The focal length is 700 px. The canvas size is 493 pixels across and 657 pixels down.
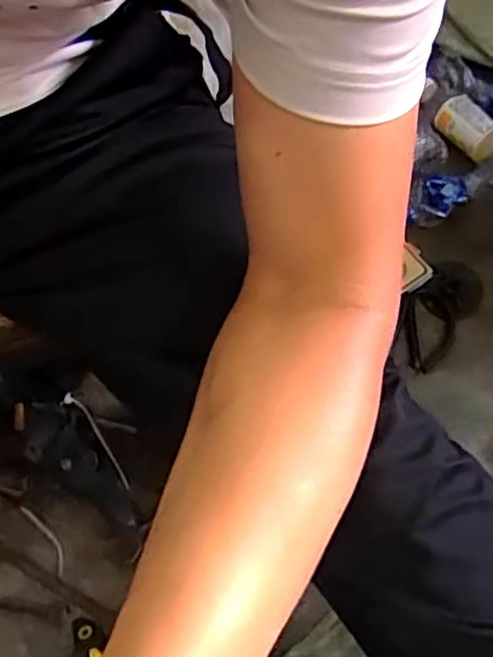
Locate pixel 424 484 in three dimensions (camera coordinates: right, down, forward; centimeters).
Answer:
(10.1, 8.8, 39.7)

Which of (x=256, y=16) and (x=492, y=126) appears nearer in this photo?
(x=256, y=16)

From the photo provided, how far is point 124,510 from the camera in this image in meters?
0.697

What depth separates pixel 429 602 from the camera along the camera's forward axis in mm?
388

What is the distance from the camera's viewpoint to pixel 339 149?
276mm

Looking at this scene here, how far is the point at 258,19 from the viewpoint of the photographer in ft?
0.848

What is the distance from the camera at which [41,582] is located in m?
0.690

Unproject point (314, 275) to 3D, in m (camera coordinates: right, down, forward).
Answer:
(0.030, -0.024, 0.305)

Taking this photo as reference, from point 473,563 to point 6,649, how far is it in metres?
0.467

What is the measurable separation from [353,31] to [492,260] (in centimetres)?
65.7

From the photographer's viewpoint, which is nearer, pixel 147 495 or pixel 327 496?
pixel 327 496

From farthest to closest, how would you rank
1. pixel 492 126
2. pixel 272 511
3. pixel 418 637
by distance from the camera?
pixel 492 126
pixel 418 637
pixel 272 511

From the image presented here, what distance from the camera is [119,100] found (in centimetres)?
42.0

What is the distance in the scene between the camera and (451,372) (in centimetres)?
79.8

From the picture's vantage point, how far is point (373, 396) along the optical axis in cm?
32.7

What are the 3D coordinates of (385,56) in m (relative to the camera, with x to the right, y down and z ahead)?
(0.055, -0.106, 0.264)

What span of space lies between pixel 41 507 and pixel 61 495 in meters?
0.022

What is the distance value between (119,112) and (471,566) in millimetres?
337

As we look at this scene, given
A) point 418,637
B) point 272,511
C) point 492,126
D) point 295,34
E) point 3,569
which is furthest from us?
point 492,126

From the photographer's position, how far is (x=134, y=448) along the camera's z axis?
74.2 centimetres

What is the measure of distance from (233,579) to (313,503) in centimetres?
4.7

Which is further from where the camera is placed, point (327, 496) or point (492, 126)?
point (492, 126)

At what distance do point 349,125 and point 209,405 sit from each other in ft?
0.458
